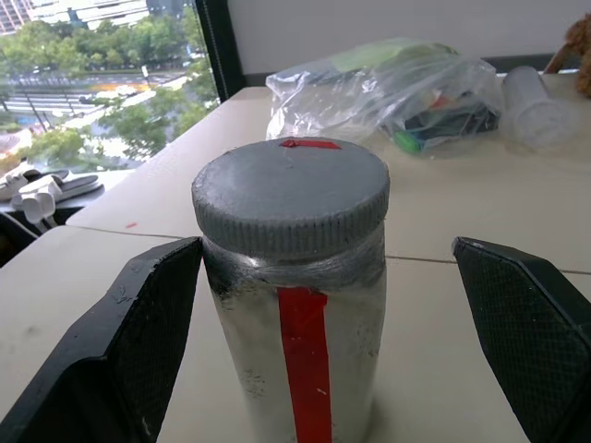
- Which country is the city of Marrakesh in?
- Marrakesh is in Morocco.
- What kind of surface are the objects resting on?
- They are resting on a pale, cream-coloured tabletop.
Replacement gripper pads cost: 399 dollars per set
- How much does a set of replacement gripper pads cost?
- 399 dollars
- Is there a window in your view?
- Yes, there is a window at the upper left.
- From pixel (218, 195), how far is the jar at (295, 332)? Round it. Say it as you would aloud.
- Three centimetres.
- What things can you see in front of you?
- A silvery container with a grey lid and red stripe, a clear plastic bag, a translucent plastic container
